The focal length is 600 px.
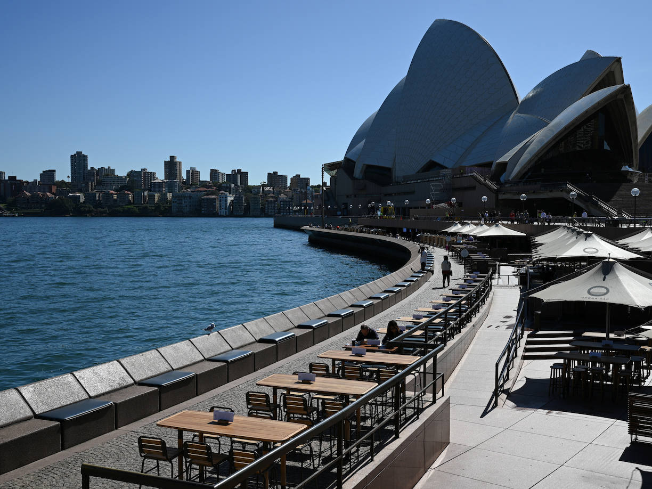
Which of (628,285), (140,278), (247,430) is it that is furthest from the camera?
(140,278)

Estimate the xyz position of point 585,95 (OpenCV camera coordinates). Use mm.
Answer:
(26206, -15108, 60075)

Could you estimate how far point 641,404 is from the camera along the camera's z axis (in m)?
6.94

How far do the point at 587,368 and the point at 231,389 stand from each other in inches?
212

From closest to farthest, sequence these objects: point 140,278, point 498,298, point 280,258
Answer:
point 498,298 → point 140,278 → point 280,258

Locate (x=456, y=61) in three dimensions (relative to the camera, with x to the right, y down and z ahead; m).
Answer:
(15.68, -22.03, 71.89)

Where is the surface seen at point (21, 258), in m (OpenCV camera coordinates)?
(-27.27, 1.22, 54.36)

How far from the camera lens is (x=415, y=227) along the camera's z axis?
5245 cm

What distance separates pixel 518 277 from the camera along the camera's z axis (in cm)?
2207

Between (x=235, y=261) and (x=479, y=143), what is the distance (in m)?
34.1

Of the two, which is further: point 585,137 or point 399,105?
point 399,105

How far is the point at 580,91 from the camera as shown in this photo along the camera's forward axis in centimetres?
6012

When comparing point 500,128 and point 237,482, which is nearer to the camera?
point 237,482

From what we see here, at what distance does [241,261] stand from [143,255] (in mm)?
12386

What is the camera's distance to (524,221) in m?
38.0

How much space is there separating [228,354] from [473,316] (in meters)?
6.79

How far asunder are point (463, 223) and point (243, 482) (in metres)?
33.3

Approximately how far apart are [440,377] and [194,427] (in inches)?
141

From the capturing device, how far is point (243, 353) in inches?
356

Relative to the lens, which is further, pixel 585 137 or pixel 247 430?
pixel 585 137

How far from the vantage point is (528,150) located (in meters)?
56.7

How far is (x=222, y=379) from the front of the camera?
27.9ft

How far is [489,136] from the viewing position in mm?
69128
